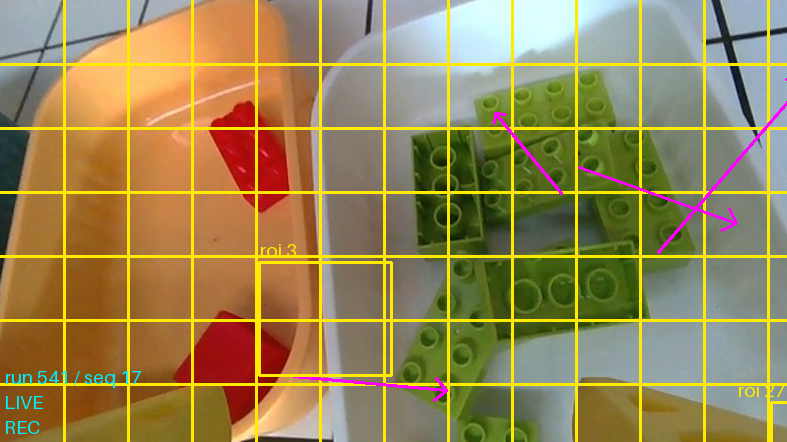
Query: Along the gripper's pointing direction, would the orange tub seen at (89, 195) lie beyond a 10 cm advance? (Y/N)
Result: Y
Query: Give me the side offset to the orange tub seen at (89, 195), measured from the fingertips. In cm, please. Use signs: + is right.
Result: -18.4
